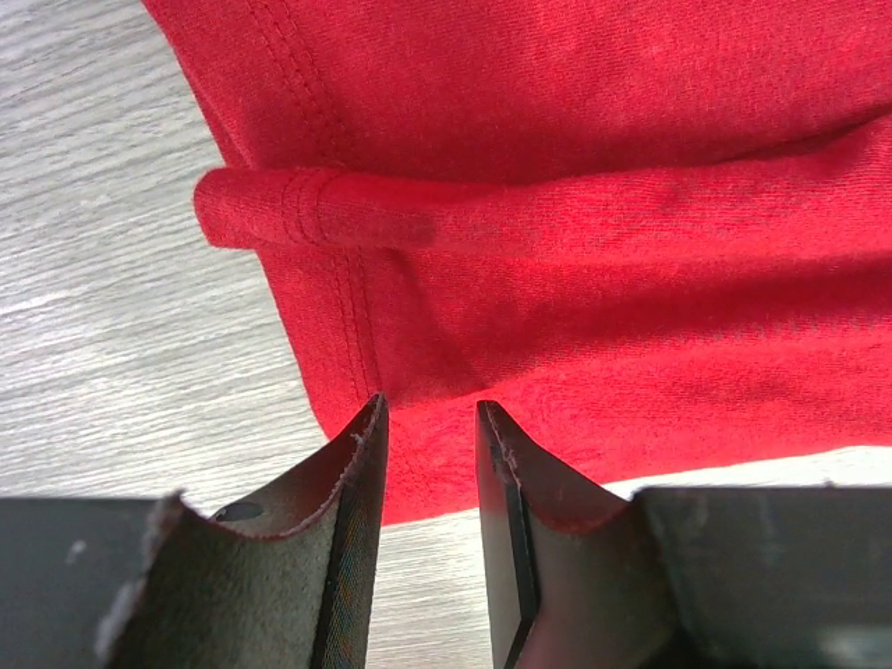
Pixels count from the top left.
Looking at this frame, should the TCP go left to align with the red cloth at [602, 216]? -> no
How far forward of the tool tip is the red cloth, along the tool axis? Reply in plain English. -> Moving straight along its axis, the tool tip reaches the level of the red cloth after 0.018 metres.
